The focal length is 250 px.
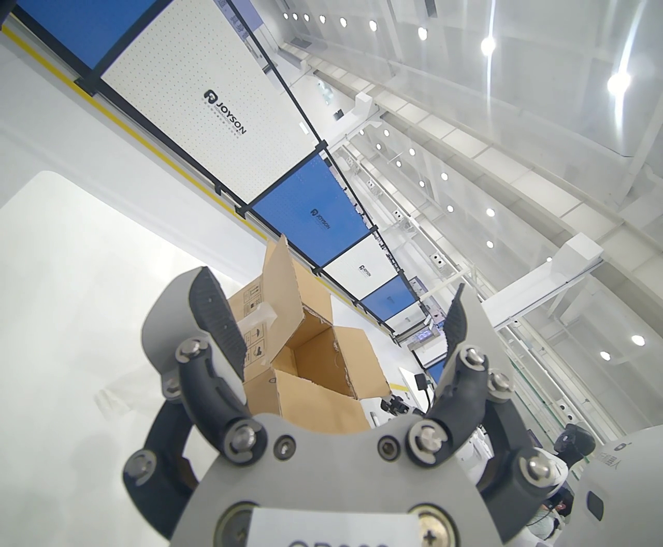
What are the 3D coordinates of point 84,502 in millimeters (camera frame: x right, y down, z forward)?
(-275, 247, 231)

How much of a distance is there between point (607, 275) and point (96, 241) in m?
9.61

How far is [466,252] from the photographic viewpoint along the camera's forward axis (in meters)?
9.07

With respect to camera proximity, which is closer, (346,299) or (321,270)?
(321,270)

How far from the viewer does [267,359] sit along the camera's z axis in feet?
1.33

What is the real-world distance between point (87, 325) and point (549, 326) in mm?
11136

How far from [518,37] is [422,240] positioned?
244.42 inches

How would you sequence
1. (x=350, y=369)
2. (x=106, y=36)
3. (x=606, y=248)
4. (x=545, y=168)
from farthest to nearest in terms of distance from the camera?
1. (x=545, y=168)
2. (x=606, y=248)
3. (x=106, y=36)
4. (x=350, y=369)

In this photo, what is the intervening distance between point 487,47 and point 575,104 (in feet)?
9.39

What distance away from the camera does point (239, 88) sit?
6.246ft

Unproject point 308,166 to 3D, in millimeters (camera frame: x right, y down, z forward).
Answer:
(-308, -1135, 2588)

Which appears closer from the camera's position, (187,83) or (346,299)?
(187,83)

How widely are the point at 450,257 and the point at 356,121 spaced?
6299 mm

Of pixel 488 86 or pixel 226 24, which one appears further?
pixel 488 86

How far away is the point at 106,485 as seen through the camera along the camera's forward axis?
0.26m

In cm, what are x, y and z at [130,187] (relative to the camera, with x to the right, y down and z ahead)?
(-126.3, -52.4, 143.5)

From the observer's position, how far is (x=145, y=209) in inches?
57.04

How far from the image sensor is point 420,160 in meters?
9.66

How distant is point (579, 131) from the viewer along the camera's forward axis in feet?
19.66

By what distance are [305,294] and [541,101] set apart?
369.77 inches

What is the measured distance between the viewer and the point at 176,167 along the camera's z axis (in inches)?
80.17

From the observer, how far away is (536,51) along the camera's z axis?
5.62 metres

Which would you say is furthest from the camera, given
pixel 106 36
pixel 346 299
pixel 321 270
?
pixel 346 299
